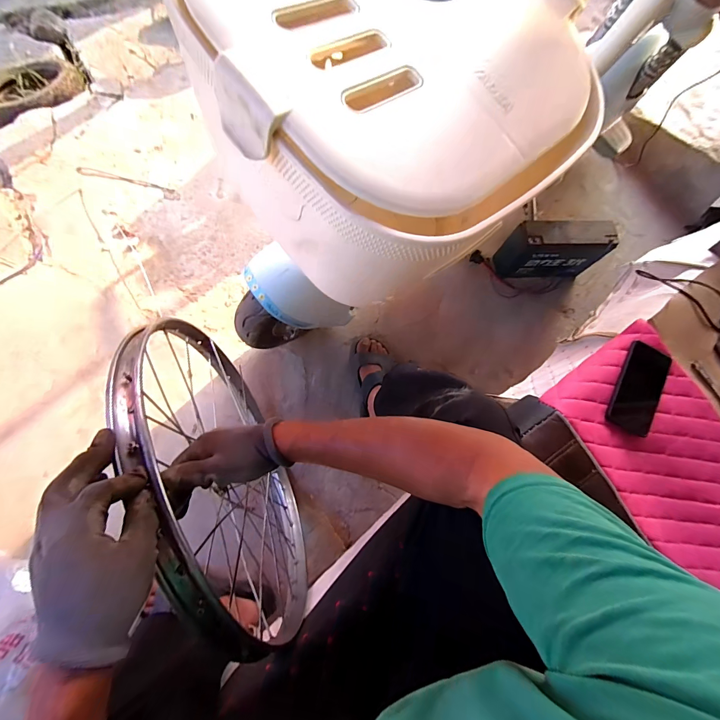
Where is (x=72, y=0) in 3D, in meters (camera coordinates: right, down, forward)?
(-1.209, -1.512, 1.444)

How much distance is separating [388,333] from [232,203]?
1.984ft

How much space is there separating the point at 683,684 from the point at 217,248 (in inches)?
42.51

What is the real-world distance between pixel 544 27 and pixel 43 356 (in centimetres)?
112.9

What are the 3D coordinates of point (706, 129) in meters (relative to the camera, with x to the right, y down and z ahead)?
(1.117, -0.742, 1.105)

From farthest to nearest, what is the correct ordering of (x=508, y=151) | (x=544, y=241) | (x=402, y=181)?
(x=544, y=241) > (x=508, y=151) > (x=402, y=181)

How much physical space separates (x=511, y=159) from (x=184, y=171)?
1.100 m

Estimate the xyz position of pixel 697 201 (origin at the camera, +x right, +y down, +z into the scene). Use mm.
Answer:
(1035, -485, 1052)

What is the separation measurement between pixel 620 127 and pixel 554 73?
1006 millimetres

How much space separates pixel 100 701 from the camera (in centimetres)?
25.5

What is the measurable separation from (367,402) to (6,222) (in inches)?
44.00

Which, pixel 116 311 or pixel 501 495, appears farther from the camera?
pixel 116 311

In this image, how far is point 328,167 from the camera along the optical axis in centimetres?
22.2

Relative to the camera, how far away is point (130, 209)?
0.989 meters

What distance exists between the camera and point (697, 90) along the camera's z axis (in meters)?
1.174

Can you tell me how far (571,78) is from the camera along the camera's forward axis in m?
0.298

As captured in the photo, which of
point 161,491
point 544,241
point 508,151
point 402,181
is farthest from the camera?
point 544,241

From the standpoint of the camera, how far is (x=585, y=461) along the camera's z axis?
55.4 centimetres

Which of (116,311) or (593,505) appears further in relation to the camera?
(116,311)

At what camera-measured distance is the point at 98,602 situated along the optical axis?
249 millimetres

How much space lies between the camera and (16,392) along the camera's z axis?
0.816 meters

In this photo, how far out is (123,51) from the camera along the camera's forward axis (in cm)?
125.7
